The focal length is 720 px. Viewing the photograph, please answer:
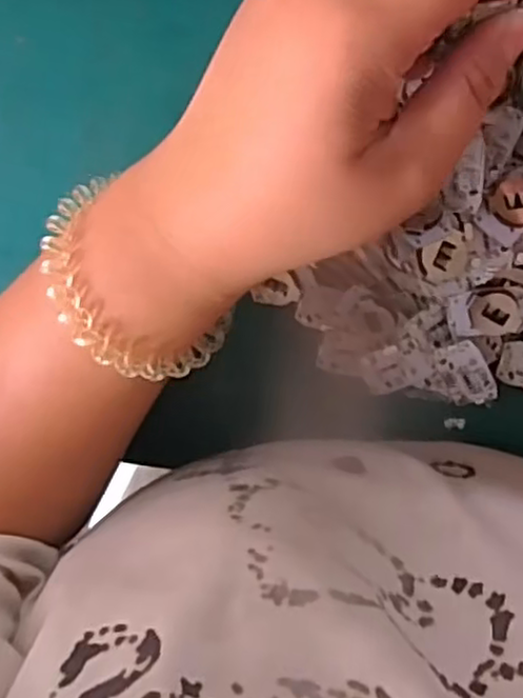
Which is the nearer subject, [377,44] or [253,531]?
[377,44]

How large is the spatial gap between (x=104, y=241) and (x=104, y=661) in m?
0.110

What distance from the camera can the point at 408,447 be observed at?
0.292m

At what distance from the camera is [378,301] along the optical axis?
11.21 inches

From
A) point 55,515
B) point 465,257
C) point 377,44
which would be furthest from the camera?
point 55,515

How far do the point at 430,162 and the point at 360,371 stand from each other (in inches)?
5.13

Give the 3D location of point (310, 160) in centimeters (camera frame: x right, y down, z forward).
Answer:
(1.3, -4.8, 17.5)

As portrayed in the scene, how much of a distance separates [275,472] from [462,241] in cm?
10.5

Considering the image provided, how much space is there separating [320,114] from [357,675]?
0.140 metres

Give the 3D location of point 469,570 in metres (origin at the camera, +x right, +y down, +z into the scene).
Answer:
(0.066, 0.067, 0.240)

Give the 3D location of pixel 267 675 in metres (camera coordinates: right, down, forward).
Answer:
(0.002, 0.079, 0.197)

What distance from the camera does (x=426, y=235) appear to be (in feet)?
0.811

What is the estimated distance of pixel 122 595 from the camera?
0.209m

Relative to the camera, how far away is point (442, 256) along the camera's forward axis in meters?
0.252

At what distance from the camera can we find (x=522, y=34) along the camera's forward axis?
0.594 ft

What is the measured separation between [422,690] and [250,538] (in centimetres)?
6.0

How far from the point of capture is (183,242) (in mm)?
203

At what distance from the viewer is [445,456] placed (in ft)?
0.947

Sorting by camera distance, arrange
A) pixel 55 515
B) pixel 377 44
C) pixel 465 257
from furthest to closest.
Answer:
pixel 55 515 → pixel 465 257 → pixel 377 44

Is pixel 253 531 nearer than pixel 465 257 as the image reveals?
Yes

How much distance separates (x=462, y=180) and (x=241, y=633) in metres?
0.160

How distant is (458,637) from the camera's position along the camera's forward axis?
8.90 inches
